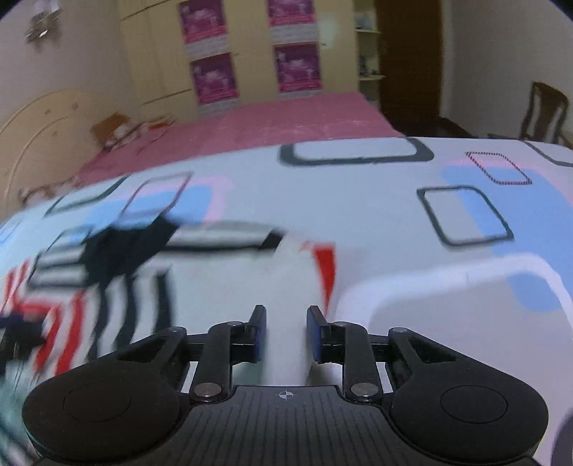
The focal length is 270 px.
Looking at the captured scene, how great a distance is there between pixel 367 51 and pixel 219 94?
1.53 meters

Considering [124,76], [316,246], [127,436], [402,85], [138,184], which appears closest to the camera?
[127,436]

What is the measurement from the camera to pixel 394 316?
18.3cm

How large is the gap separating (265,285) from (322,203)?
136 millimetres

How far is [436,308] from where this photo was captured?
18.1cm

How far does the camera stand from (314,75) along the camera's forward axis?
6.490ft

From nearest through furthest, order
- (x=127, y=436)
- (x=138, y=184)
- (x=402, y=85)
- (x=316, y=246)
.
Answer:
(x=127, y=436)
(x=316, y=246)
(x=138, y=184)
(x=402, y=85)

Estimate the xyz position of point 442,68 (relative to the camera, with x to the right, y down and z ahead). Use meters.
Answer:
(1.728, -2.009, 2.113)

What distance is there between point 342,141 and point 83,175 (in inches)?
58.25

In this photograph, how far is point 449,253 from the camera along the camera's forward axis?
222 millimetres

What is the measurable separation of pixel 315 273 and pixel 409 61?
3.02m

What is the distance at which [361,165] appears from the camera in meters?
0.37

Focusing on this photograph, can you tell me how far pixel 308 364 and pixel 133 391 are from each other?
109 mm

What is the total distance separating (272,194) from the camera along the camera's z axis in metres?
0.34

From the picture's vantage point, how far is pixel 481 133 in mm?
1933

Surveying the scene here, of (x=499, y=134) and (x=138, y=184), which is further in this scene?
(x=499, y=134)

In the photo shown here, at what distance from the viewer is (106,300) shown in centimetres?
22.6

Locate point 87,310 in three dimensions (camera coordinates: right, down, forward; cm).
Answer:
(-21.1, 6.6, 21.8)

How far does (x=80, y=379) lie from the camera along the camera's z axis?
0.05 m

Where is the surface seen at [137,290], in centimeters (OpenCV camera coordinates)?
(-14.7, 4.1, 23.1)

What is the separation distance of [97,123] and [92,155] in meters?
0.26

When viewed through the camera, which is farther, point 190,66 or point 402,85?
point 402,85
